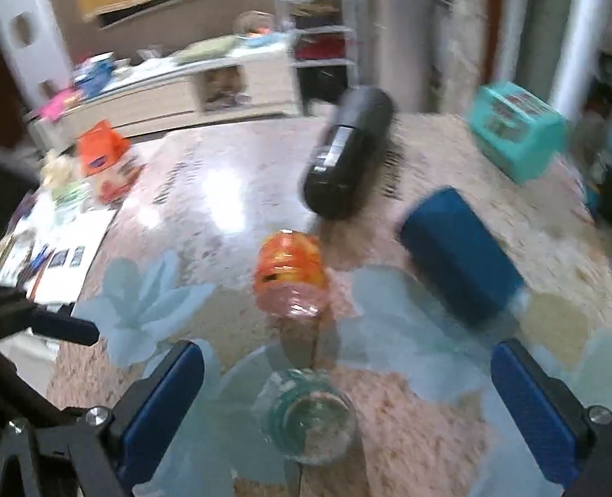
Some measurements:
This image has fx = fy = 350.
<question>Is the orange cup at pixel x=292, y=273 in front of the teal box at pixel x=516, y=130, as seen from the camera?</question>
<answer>yes</answer>
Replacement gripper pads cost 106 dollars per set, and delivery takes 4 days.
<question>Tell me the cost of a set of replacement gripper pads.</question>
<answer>106 dollars</answer>
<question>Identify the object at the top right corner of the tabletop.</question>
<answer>It is a teal, box-like object with a dark patch on its top.</answer>
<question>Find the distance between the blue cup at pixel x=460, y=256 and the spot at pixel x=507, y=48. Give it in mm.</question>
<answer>1424 mm</answer>
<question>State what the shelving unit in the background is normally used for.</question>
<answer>It is normally used for storing things on its shelves.</answer>
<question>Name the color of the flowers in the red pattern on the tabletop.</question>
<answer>The flower pattern is pale blue, not red.</answer>
